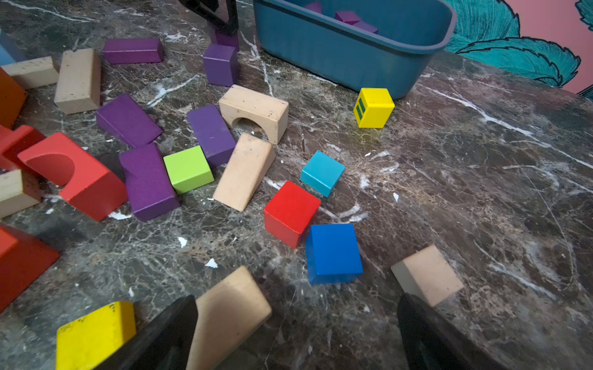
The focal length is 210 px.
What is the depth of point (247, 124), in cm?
22.2
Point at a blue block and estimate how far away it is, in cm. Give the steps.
Position in the image: (322, 172)
Edge pixels: (312, 188), (330, 157)
Size in pixels = sqrt((330 - 312)**2 + (188 - 157)**2) = 36 px
Physical size ~ 3.1 cm
Distance = focal length * physical size / size in pixels = 210 * 3.1 / 36 = 18.1 cm
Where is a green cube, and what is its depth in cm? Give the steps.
Position in the image: (188, 168)
Edge pixels: (181, 151), (195, 188)
Size in pixels = sqrt((195 - 181)**2 + (188 - 151)**2) = 40 px
Physical size ~ 3.3 cm
Distance = focal length * physical size / size in pixels = 210 * 3.3 / 40 = 17.3 cm
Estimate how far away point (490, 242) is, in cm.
17.6
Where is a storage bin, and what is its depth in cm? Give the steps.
Position in the image: (353, 57)
Edge pixels: (264, 49), (441, 49)
Size in pixels = 441 - 264 = 177 px
Physical size ~ 20.3 cm
Distance = focal length * physical size / size in pixels = 210 * 20.3 / 177 = 24.1 cm
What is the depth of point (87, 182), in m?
0.139
